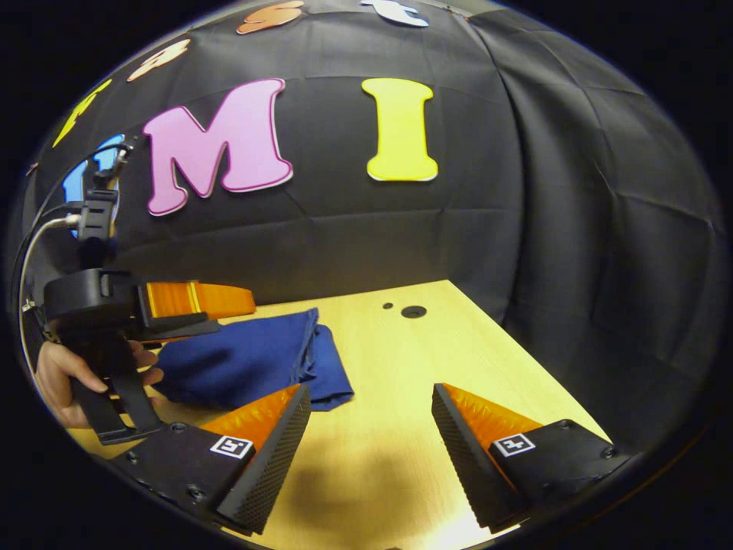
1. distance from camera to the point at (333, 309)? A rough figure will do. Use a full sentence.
Looking through the camera, the point at (333, 309) is about 573 millimeters away.
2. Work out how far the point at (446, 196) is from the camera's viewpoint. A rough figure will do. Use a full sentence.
The point at (446, 196) is at a depth of 525 millimeters.
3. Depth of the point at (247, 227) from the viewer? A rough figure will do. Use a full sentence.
The point at (247, 227) appears at a camera distance of 491 millimeters.
